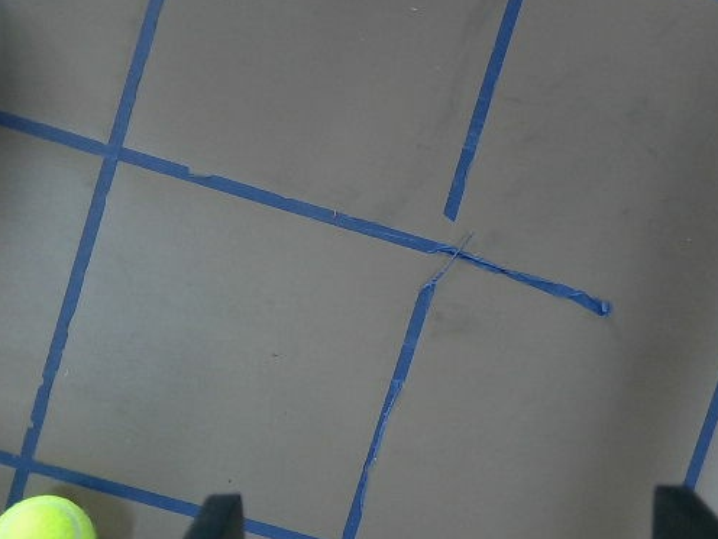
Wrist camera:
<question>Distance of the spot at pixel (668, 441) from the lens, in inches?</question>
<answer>19.6 inches</answer>
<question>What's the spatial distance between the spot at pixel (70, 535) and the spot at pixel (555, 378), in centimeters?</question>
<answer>35.4 centimeters</answer>
